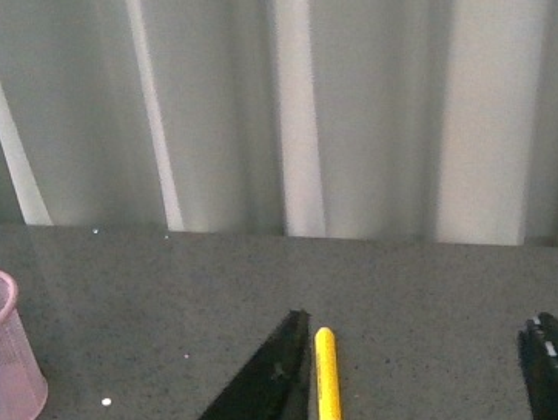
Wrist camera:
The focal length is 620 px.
Input: Now determine: the surface at <250, 82> or the surface at <369, 371>, which is farther from the camera?
Output: the surface at <250, 82>
Input: What's the z-distance of the surface at <161, 318> from the camera? Measure in centimeters.
Output: 56.4 centimetres
Input: Judge whether the surface at <176, 199> lies more than 100 centimetres away from the camera. (Y/N)
Output: N
Input: Which lies at the greater depth: the surface at <151, 229> or the surface at <342, 320>?
Output: the surface at <151, 229>
Input: Q: distance between the surface at <250, 82> and the surface at <418, 218>? Measure in centimeters.
Output: 23.4 centimetres
Input: I need the actual distance from the surface at <176, 199> to the surface at <151, 229>, not the on-screen one. Measure in centimeters.
Output: 10.3 centimetres
Input: If I'm looking through this camera, how far away is the surface at <418, 218>? Measure in centimeters.
Output: 67.2 centimetres
